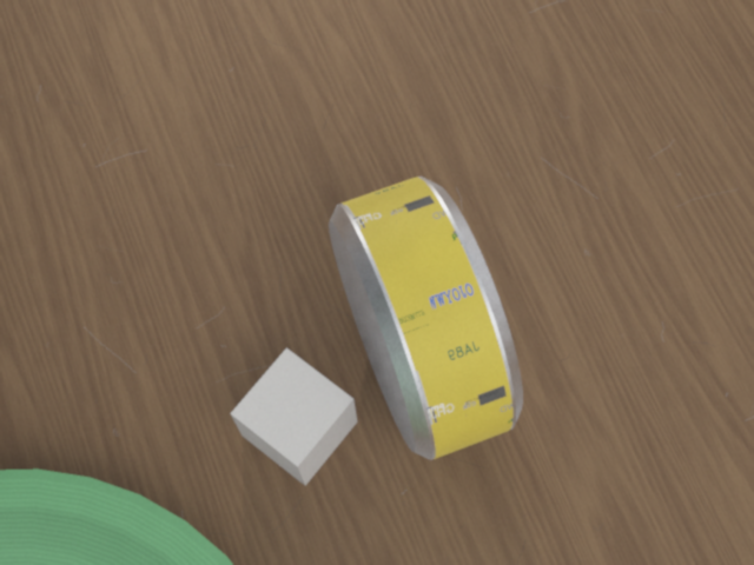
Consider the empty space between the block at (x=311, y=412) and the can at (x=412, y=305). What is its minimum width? 1.1 centimeters
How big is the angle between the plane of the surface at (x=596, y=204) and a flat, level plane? 0°
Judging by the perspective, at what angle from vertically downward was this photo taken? 22°
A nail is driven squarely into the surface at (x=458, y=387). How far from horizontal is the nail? 41°
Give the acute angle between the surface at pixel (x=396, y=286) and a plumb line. 84°
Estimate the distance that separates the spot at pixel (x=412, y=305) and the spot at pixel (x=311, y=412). 6.6 centimeters
